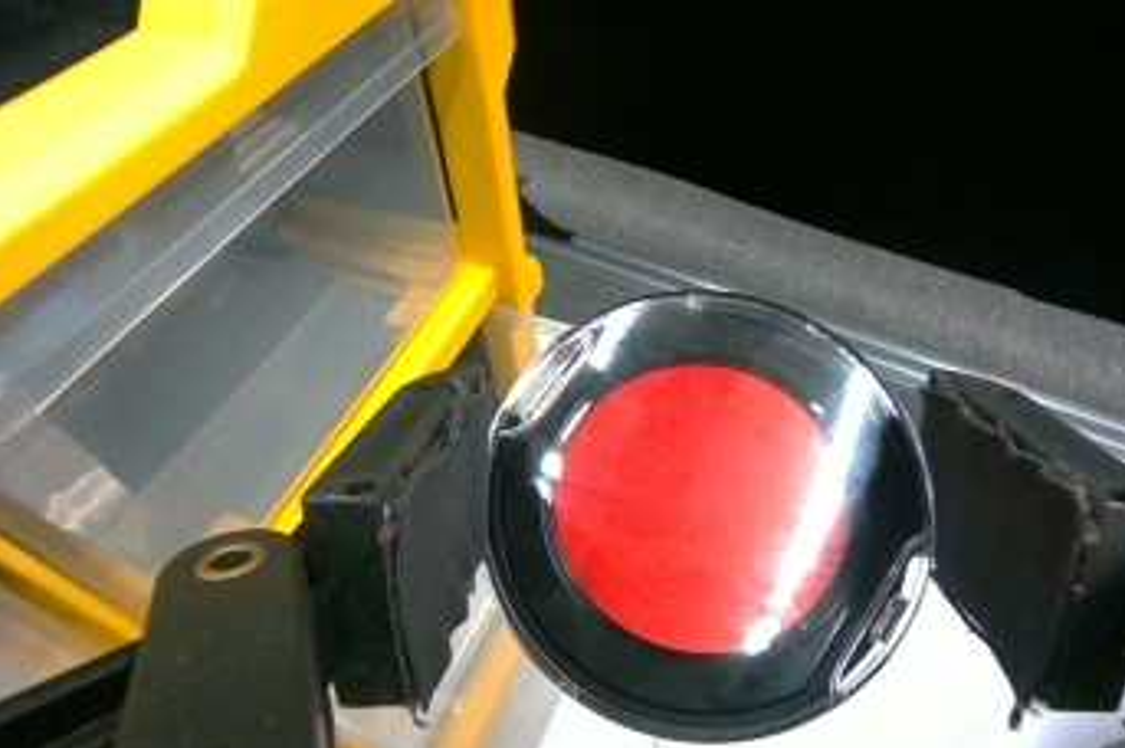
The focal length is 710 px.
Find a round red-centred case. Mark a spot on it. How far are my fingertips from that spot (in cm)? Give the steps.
Where the fingertips would meet: pixel (697, 441), depth: about 11.4 cm
Round red-centred case: pixel (706, 510), depth: about 8.3 cm
Forward = object depth - fingertip depth = 8.3 - 11.4 = -3.1 cm
Right of the fingertips: about -0.1 cm
Down from the fingertips: about 0.6 cm
Straight-line distance = sqrt(forward^2 + right^2 + down^2) = sqrt((-3.1)^2 + (-0.1)^2 + 0.6^2) = 3.2 cm
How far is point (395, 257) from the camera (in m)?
0.196
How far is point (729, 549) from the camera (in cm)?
8.2
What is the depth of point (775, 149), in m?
1.257
